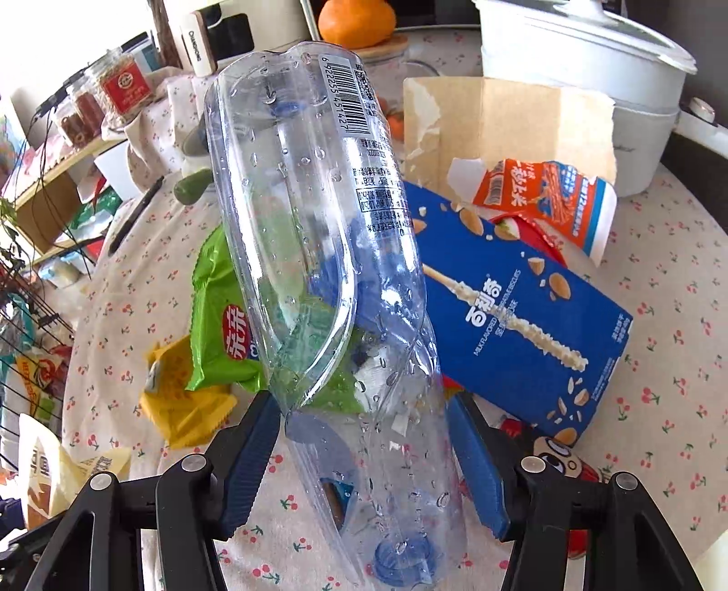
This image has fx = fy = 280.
<question>Report the depth value at the green wrapper at [219, 328].
A. 56 mm B. 102 mm C. 184 mm</question>
<answer>C</answer>
<question>Along the camera's optical axis, how much farther is the yellow wrapper at [182, 405] than the blue box at [523, 318]?
A. 39 mm B. 27 mm C. 18 mm</question>
<answer>A</answer>
<question>Compute the depth of the torn orange-and-white carton at [555, 205] in camera coordinates.
A. 60 mm B. 93 mm C. 145 mm D. 226 mm</question>
<answer>D</answer>
<question>What's the depth of pixel [481, 151] in this frame?
A. 242 mm B. 67 mm C. 127 mm</question>
<answer>A</answer>
<question>Can you tell how far pixel [225, 419] is from the camera?
A. 208 mm B. 100 mm C. 48 mm</question>
<answer>A</answer>
